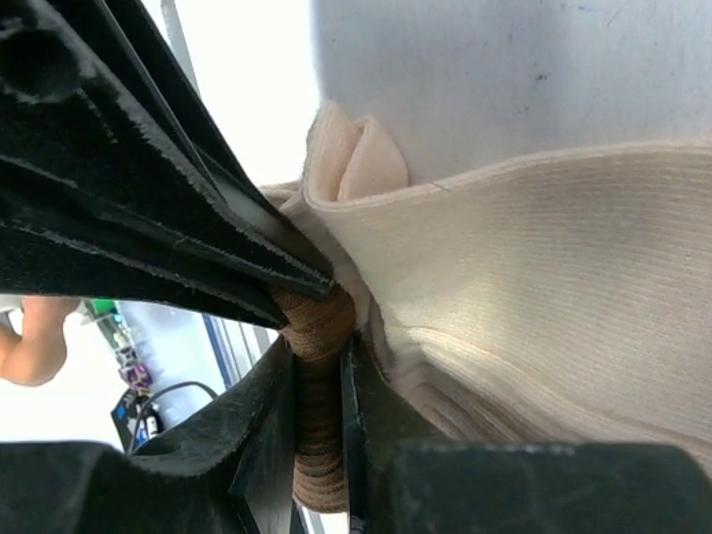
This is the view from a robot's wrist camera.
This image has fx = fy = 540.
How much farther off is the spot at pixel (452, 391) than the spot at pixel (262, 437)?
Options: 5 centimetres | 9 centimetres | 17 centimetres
5 centimetres
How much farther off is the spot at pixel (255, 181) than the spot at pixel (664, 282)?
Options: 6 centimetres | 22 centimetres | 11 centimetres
11 centimetres
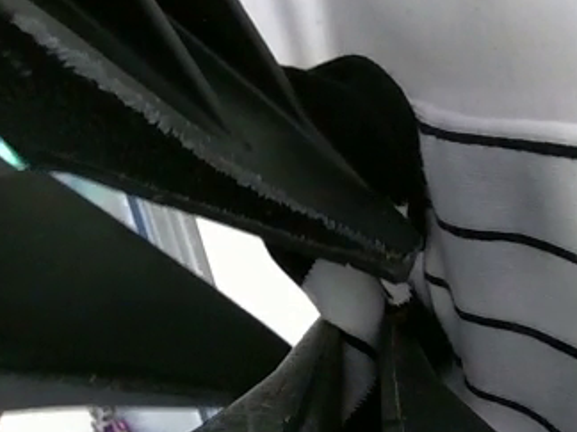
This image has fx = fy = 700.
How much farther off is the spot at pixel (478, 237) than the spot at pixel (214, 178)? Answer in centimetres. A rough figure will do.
3 centimetres
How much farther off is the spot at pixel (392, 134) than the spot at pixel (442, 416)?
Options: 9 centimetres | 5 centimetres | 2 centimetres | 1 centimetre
5 centimetres
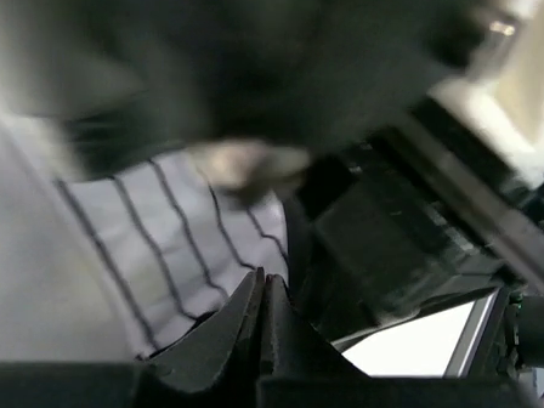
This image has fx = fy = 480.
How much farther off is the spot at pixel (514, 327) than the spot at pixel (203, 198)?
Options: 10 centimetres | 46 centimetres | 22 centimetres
22 centimetres
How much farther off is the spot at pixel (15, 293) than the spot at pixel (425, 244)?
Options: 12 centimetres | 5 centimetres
5 centimetres
